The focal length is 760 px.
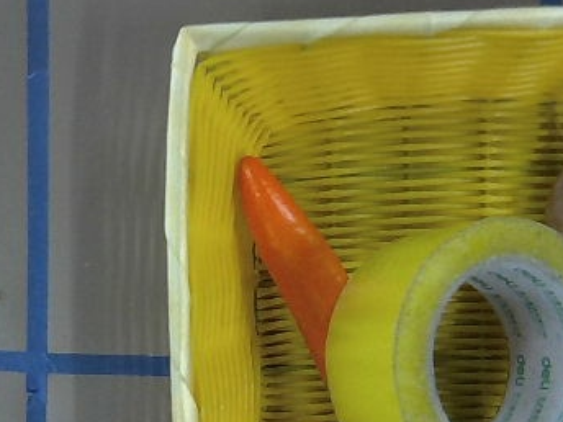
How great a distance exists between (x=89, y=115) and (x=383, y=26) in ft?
0.459

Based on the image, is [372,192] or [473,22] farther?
[372,192]

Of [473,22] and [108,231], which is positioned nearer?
[473,22]

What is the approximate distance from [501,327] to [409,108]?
11.0cm

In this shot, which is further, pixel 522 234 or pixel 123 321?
pixel 123 321

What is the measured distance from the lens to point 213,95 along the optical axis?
313 mm

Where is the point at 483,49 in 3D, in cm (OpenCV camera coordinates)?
(8.1, -6.5, 31.9)

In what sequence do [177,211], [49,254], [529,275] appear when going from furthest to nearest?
[49,254]
[529,275]
[177,211]

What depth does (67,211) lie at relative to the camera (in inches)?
13.79

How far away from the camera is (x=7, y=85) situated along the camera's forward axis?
1.135 ft

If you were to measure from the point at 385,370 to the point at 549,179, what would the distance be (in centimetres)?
14.2

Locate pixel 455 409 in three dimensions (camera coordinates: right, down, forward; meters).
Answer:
(0.082, 0.094, 0.363)

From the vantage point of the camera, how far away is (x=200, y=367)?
0.979 ft

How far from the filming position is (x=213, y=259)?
31.6cm

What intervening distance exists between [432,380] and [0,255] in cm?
20.5

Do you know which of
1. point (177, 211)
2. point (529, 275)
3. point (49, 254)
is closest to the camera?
point (177, 211)

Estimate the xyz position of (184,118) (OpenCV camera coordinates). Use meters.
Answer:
(-0.038, -0.036, 0.294)

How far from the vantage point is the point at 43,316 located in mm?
351

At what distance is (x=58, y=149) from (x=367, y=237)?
150mm

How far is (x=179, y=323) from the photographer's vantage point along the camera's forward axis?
290 mm

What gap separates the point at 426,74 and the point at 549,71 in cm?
5.3

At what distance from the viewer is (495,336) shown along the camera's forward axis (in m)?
0.365

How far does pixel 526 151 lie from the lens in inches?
14.22
